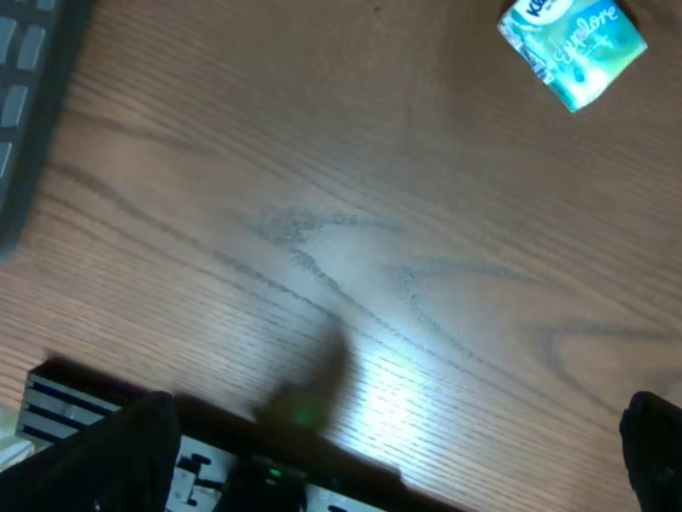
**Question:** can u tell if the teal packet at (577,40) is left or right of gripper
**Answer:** Right, that's it.

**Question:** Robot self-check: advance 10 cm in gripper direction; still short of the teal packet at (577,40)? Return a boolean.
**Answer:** True

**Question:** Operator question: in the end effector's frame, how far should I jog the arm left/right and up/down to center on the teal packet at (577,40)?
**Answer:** Move 10.7 cm right and 6.8 cm up.

